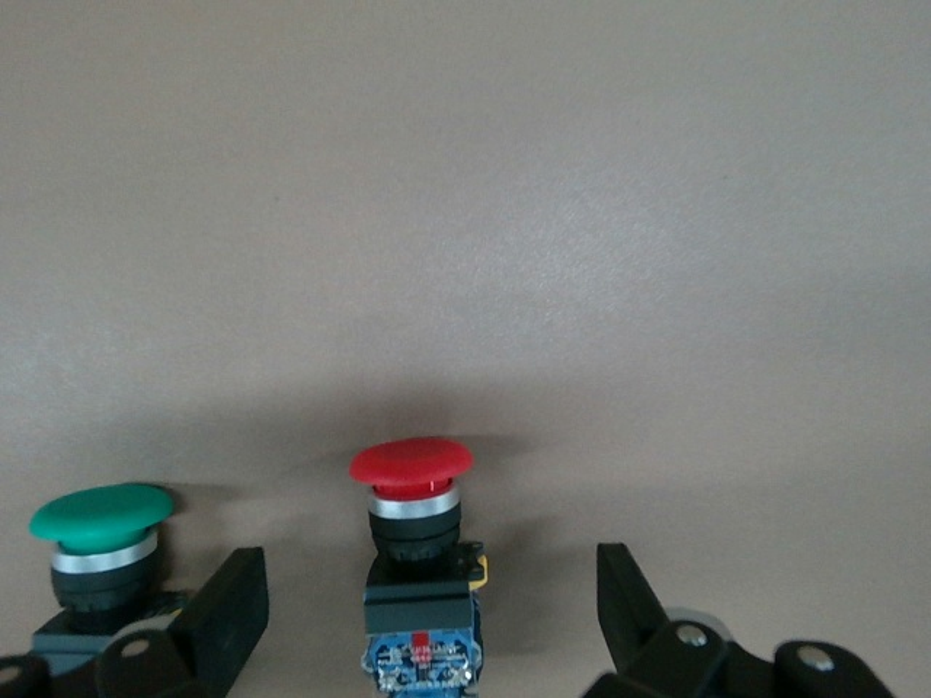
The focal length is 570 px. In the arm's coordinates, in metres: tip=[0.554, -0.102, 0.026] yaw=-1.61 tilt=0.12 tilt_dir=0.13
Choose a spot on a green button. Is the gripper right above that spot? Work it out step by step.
Green button: at (102, 519)
Spot straight below the gripper: (434, 541)
Offset right in the image ≈ -0.104 m
Offset up in the image ≈ 0.008 m
Image right, in the arm's axes = (cos(yaw), sin(yaw)) = (cos(-1.61), sin(-1.61)) = (-0.039, -0.999)
Image up, in the arm's axes = (-sin(yaw), cos(yaw)) = (0.999, -0.039)
Move = offset right × image right + offset up × image up = -0.104 × (-0.039, -0.999) + 0.008 × (0.999, -0.039) = (0.012, 0.104) m
Target = tip + move = (0.554, -0.102) + (0.012, 0.104) = (0.566, 0.002) m
Distance to move = √(0.012² + 0.104²) = 0.105 m
Lined up (within 0.02 m)? 0.105 ≥ 0.02, so no
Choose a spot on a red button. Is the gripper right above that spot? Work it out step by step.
Red button: at (412, 468)
Spot straight below the gripper: (434, 541)
Offset right in the image ≈ -0.007 m
Offset up in the image ≈ 0.023 m
Image right, in the arm's axes = (cos(yaw), sin(yaw)) = (cos(-1.61), sin(-1.61)) = (-0.039, -0.999)
Image up, in the arm's axes = (-sin(yaw), cos(yaw)) = (0.999, -0.039)
Move = offset right × image right + offset up × image up = -0.007 × (-0.039, -0.999) + 0.023 × (0.999, -0.039) = (0.023, 0.006) m
Target = tip + move = (0.554, -0.102) + (0.023, 0.006) = (0.577, -0.096) m
Distance to move = √(0.023² + 0.006²) = 0.024 m
Lined up (within 0.02 m)? 0.024 ≥ 0.02, so no
